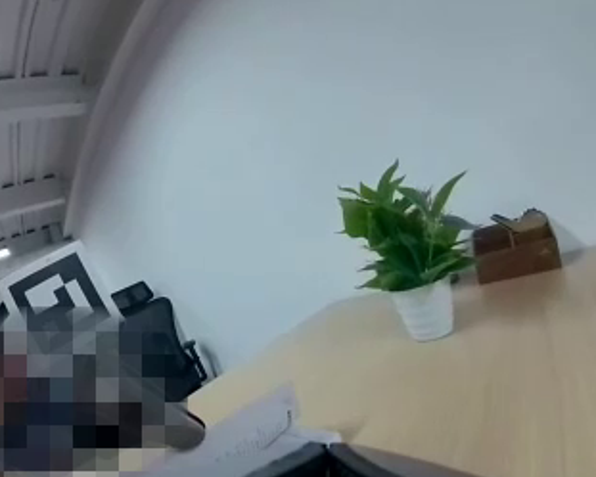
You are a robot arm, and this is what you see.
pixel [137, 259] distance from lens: 222 centimetres.
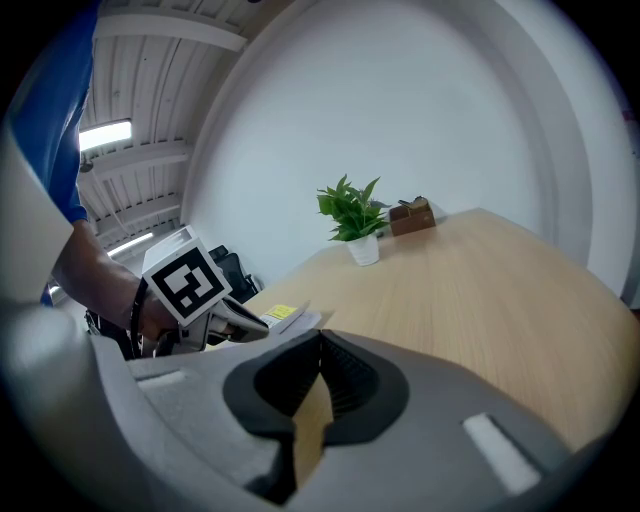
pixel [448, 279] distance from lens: 24 centimetres.
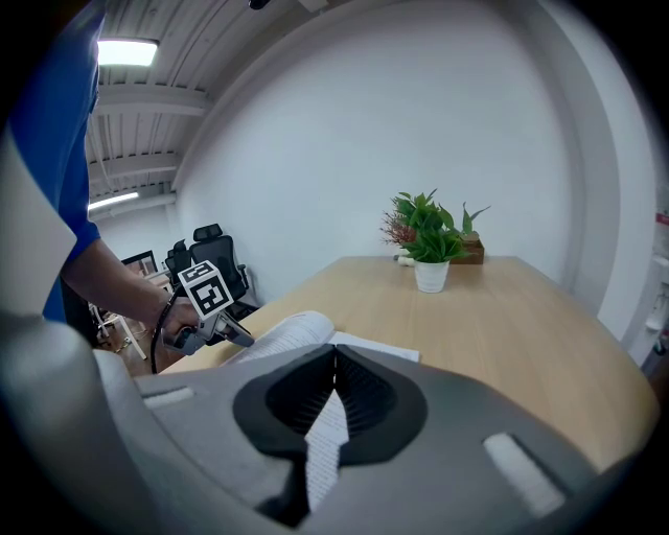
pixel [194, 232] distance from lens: 146 centimetres.
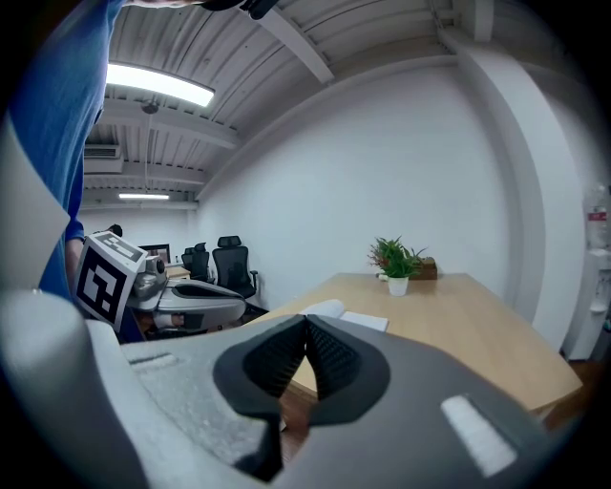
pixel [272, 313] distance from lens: 59 centimetres.
